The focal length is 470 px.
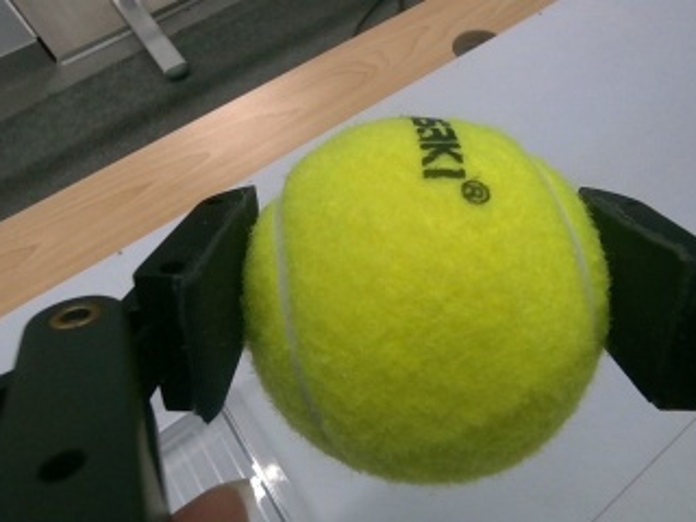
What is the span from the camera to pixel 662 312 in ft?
0.247

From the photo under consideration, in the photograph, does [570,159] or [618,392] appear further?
[570,159]

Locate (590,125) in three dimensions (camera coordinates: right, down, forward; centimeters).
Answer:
(18.4, -10.3, 34.4)

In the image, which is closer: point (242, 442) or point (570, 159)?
point (242, 442)

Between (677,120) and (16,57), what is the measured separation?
183.3cm

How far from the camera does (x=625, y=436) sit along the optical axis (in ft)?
0.792

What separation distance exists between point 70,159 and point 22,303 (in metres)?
1.134

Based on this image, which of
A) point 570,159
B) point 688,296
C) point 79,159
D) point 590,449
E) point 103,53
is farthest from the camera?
point 103,53

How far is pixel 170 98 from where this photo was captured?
1.405m

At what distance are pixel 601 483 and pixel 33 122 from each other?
163.0 centimetres

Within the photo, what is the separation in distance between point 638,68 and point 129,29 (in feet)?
5.349

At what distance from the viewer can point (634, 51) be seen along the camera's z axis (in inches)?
14.96

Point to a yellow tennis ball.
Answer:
(425, 294)

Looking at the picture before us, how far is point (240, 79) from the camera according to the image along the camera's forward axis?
142.5 centimetres

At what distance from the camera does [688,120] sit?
1.110ft

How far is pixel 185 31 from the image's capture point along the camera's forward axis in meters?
1.558

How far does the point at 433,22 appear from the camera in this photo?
453 mm

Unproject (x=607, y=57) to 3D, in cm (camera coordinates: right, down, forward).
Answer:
(21.9, -17.1, 37.9)
